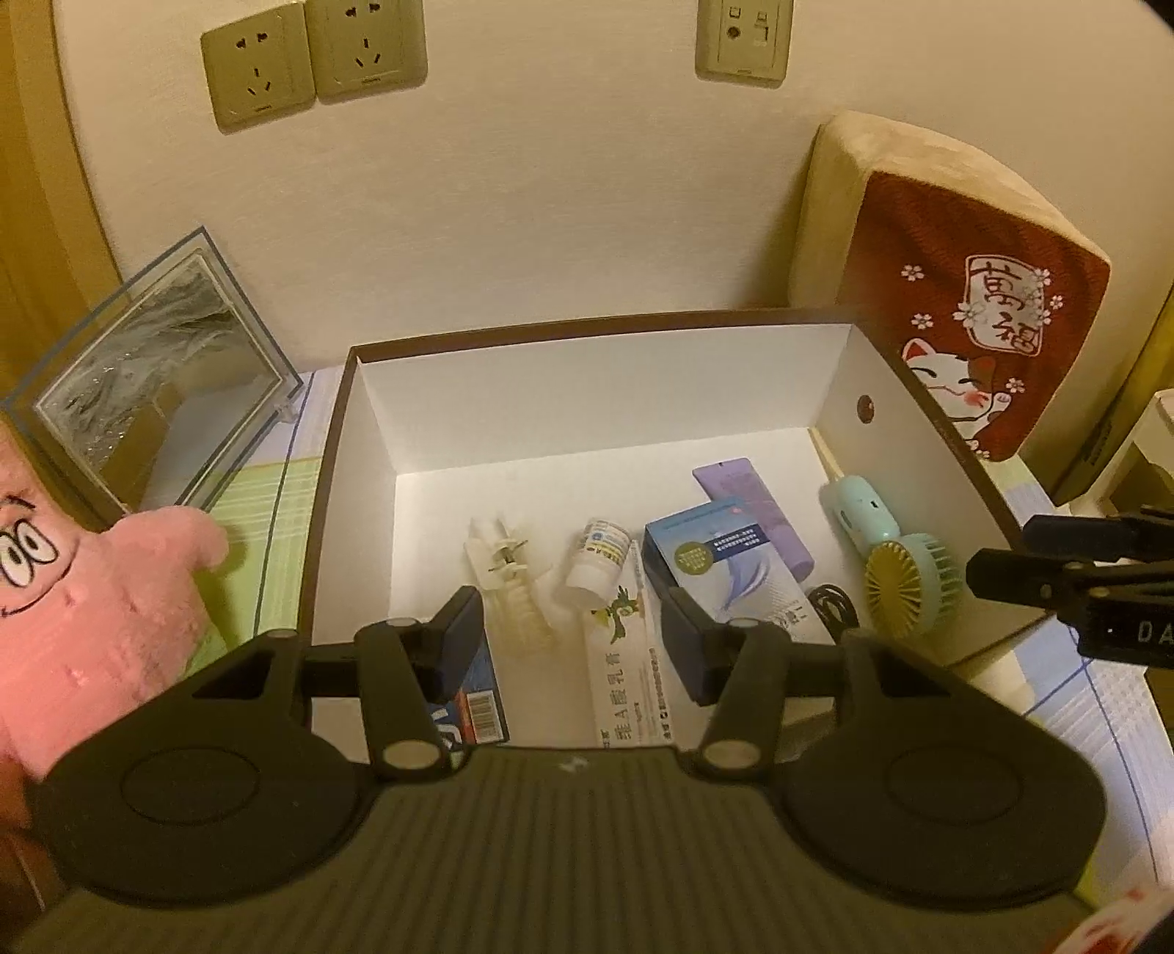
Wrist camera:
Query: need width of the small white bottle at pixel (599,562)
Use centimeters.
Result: roughly 2.8cm
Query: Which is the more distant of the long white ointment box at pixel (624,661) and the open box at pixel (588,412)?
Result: That's the open box.
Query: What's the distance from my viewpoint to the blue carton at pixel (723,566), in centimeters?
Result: That's 29.4cm.
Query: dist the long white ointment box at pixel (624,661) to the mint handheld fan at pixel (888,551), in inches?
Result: About 6.7in, straight-line.
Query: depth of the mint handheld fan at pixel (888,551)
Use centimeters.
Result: I'd say 28.8cm.
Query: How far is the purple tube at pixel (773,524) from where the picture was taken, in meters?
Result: Approximately 0.331m.
